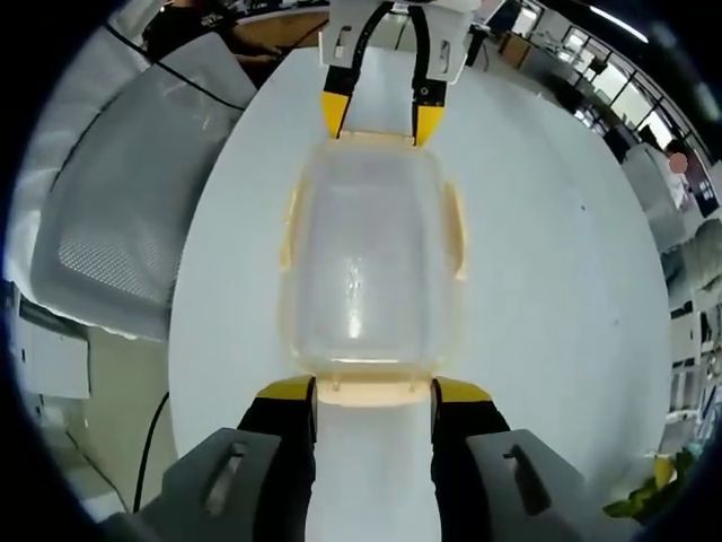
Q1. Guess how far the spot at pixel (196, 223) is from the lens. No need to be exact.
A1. 21 centimetres

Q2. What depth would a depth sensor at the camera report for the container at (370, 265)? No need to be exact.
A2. 20 centimetres

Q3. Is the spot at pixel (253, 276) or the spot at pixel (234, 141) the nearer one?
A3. the spot at pixel (253, 276)

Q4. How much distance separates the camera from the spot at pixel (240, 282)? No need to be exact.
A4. 20 centimetres

